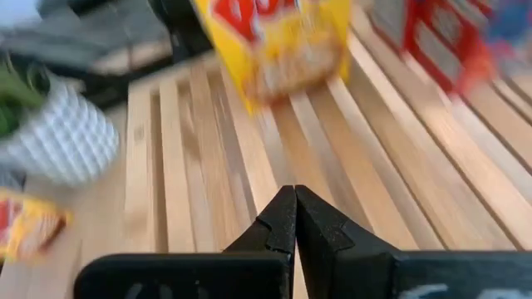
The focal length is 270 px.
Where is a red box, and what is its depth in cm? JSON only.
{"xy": [392, 12], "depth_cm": 16.5}
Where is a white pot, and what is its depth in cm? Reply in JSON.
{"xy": [61, 146], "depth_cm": 35.2}
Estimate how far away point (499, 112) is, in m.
0.147
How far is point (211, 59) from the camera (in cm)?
22.9
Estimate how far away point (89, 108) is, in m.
0.397
